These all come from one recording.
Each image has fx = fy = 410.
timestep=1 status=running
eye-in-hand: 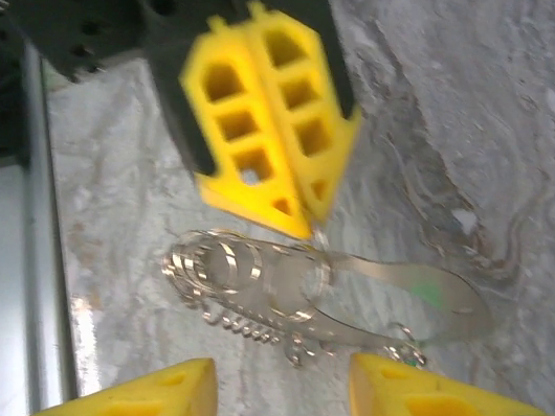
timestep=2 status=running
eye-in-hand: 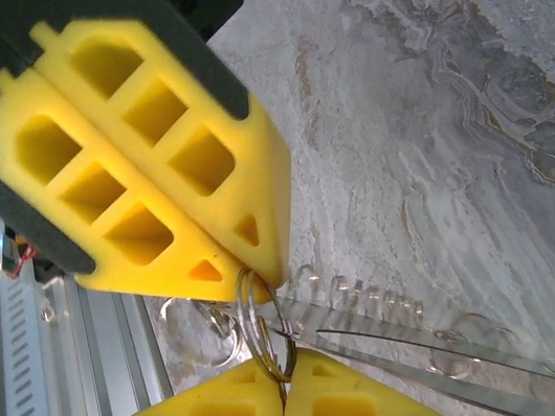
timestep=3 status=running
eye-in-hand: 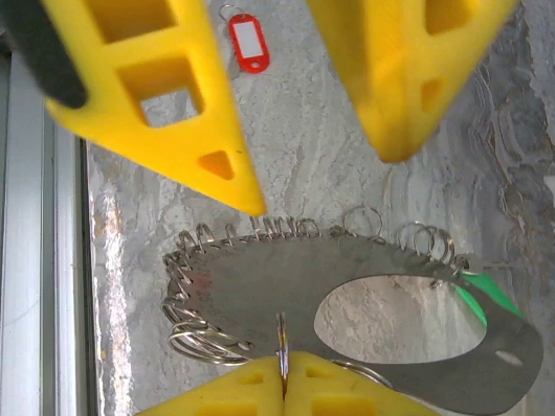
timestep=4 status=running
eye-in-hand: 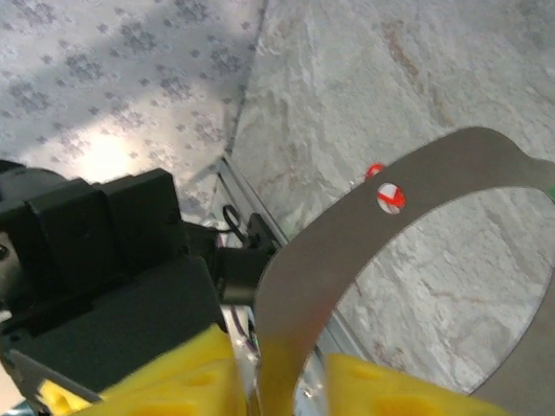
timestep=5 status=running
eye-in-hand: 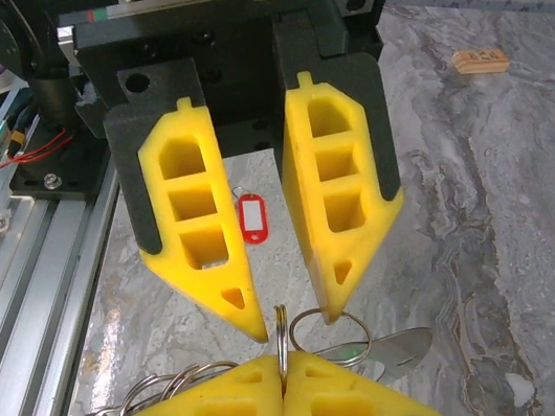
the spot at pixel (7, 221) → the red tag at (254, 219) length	19 centimeters
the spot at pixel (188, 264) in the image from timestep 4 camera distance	14 centimeters
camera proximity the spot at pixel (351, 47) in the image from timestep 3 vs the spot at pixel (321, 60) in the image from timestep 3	the spot at pixel (351, 47) in the image from timestep 3
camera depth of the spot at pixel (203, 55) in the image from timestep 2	7 centimeters
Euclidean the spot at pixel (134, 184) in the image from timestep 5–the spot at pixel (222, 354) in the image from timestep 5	20 centimeters
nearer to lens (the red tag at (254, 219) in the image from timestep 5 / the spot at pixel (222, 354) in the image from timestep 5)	the spot at pixel (222, 354) in the image from timestep 5
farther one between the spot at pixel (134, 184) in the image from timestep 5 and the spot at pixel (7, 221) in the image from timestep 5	the spot at pixel (7, 221) in the image from timestep 5
